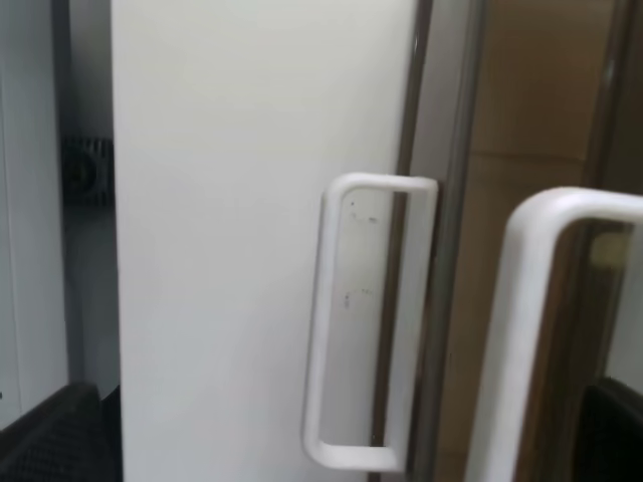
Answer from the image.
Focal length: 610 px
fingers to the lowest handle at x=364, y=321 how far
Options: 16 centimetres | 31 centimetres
16 centimetres
